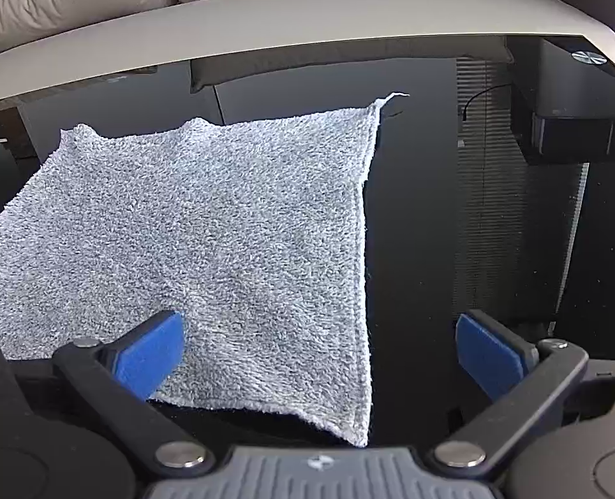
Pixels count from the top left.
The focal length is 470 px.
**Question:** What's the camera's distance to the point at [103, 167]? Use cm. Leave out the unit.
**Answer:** 36.3

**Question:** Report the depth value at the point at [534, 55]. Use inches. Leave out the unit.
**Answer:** 16.8

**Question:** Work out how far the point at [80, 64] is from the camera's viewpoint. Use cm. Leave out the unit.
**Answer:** 80.6

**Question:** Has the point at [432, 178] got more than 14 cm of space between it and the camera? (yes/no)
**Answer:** yes

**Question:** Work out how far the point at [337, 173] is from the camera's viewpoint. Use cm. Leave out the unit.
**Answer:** 29.8

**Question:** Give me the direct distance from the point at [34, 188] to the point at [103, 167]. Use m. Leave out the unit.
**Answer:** 0.071

